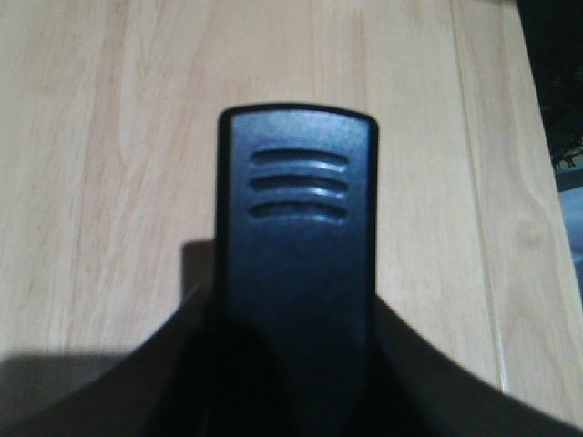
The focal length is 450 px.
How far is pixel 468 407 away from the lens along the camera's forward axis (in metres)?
0.065

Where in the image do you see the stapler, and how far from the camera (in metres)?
(296, 237), 0.078 metres

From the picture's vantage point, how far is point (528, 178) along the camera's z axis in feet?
0.646

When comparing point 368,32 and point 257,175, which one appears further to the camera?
point 368,32

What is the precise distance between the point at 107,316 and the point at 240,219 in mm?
83

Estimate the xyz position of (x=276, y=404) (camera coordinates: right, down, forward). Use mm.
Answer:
(-1, 34, 76)

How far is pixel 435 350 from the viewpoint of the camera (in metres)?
0.083

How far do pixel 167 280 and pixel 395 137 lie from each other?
0.360 ft

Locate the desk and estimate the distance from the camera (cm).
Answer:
(109, 136), 16.7 cm

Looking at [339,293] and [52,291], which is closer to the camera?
[339,293]

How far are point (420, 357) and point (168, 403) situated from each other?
4.3 centimetres

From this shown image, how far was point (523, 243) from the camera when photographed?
0.602 feet

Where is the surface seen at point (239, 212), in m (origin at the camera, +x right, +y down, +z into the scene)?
(-0.007, 0.002, 0.078)

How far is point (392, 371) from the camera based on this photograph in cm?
7.6

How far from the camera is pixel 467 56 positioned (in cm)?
21.9

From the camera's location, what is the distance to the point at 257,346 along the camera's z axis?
7.6 centimetres

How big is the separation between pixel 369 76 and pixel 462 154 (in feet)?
0.173

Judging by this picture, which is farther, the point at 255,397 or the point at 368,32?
the point at 368,32

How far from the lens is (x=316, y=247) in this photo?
0.078 m
